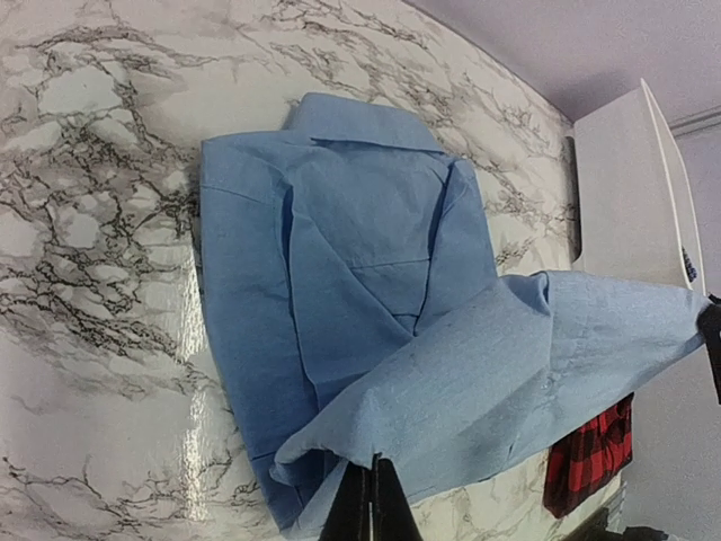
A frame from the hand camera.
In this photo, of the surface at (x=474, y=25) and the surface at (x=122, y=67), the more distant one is the surface at (x=474, y=25).
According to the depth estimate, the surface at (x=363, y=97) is 0.315m from the camera.
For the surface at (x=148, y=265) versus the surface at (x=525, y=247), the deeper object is the surface at (x=525, y=247).
